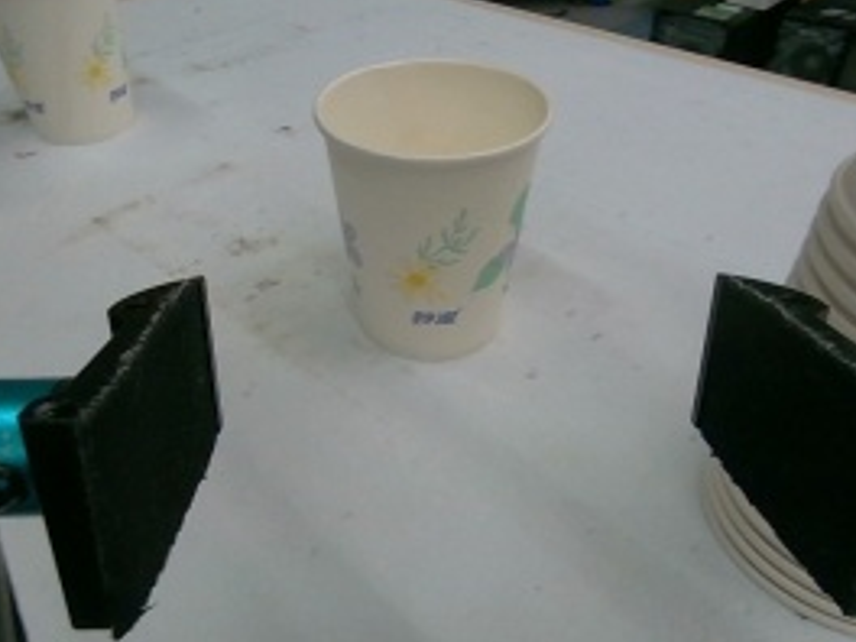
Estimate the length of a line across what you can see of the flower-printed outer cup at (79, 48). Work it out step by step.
Actual span ≈ 5.9 cm
Endpoints: (1, 60), (123, 42)
Apparent span = √((123 − 1)² + (60 − 42)²) = 123 px
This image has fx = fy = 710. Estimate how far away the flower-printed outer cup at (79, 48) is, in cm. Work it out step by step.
Distance from the camera = focal length × actual span / apparent span = 710 × 5.9 / 123 = 34.1 cm
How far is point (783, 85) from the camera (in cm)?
42.1
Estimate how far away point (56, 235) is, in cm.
30.9
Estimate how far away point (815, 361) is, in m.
0.085
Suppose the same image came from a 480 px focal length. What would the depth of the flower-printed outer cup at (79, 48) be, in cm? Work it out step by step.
Distance from the camera = focal length × actual span / apparent span = 480 × 5.9 / 123 = 23.0 cm
